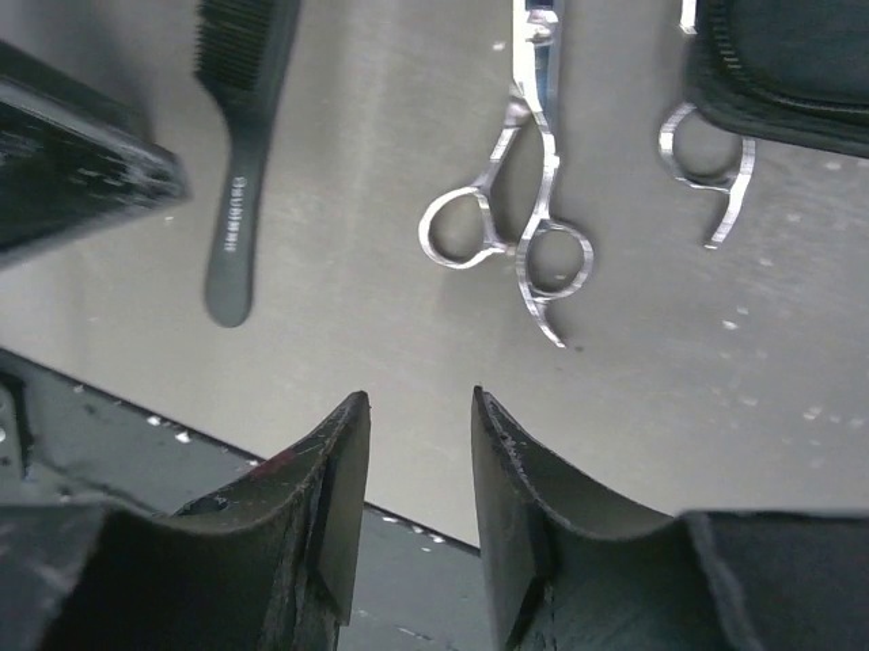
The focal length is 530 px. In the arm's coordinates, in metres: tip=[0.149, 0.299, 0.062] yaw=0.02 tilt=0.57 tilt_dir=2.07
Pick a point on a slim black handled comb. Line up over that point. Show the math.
Slim black handled comb: at (246, 34)
Going straight down, the gripper lands at: (462, 335)
Gap right in the picture ~ -0.076 m
Gap up in the picture ~ 0.101 m
Picture right, in the arm's axes = (cos(yaw), sin(yaw)) = (cos(0.02), sin(0.02)) = (1.000, 0.020)
Picture up, in the arm's axes = (-sin(yaw), cos(yaw)) = (-0.020, 1.000)
Move = gap right * picture right + gap up * picture up = -0.076 * (1.000, 0.020) + 0.101 * (-0.020, 1.000) = (-0.078, 0.099) m
New position = tip + move = (0.149, 0.299) + (-0.078, 0.099) = (0.071, 0.398) m
Distance to move = sqrt((-0.078)**2 + 0.099**2) = 0.126 m
Lined up to begin with (within 0.02 m)? 0.126 >= 0.02, so no
